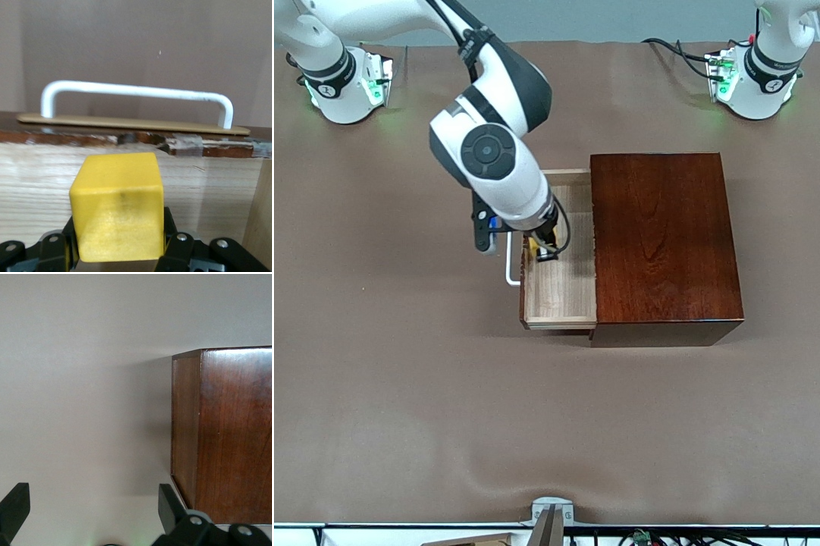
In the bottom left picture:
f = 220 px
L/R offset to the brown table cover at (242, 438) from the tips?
10.1 inches right.

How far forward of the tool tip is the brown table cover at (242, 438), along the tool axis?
Close to 9.3 inches.

